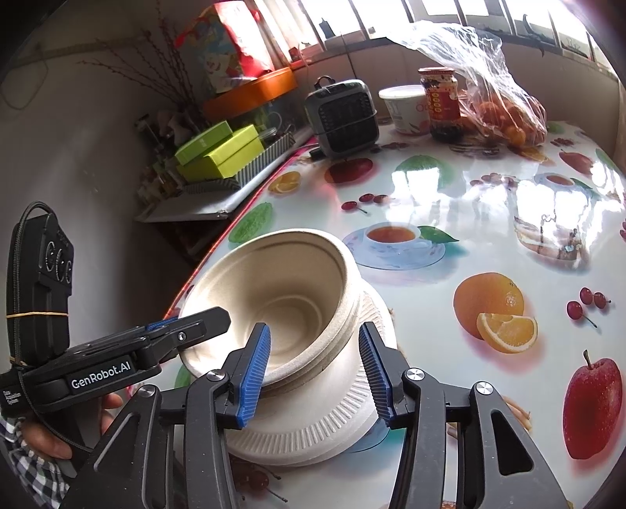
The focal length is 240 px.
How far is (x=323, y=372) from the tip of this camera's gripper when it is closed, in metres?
0.047

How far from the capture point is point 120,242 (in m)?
0.801

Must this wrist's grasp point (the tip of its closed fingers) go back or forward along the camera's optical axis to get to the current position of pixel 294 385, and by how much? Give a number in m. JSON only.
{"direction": "back", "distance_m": 0.019}

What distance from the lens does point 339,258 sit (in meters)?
0.153

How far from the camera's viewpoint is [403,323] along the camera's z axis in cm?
17.7

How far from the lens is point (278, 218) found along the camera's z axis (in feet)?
1.138

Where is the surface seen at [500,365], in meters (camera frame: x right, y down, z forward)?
(0.133, 0.070, 0.121)

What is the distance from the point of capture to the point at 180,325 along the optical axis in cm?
12.5

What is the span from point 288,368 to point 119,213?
3.602 ft

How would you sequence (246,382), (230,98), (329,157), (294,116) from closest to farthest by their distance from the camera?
(246,382) → (329,157) → (230,98) → (294,116)

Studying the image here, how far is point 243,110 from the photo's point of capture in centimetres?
56.4

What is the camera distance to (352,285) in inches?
5.00

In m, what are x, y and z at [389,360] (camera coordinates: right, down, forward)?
(0.029, 0.036, 0.083)

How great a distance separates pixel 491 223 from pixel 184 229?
3.455 feet

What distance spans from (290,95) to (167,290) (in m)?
1.001

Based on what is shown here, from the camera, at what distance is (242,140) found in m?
0.514

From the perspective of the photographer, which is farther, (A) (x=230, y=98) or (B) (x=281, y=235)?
(A) (x=230, y=98)

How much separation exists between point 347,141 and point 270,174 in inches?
10.03

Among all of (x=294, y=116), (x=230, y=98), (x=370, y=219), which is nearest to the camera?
(x=370, y=219)

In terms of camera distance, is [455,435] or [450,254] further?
[450,254]

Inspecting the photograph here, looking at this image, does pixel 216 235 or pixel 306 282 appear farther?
pixel 216 235

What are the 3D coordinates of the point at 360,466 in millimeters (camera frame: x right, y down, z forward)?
(32, 134, 118)

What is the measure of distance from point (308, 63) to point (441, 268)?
28.52 inches

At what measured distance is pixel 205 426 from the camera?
0.166 feet

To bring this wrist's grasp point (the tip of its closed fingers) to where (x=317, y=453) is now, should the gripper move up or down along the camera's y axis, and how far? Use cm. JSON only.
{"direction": "down", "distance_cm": 7.0}

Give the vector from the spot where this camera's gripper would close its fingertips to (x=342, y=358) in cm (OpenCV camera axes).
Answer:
(1.9, 2.7, 2.9)

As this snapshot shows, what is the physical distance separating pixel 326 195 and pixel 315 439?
0.305 meters
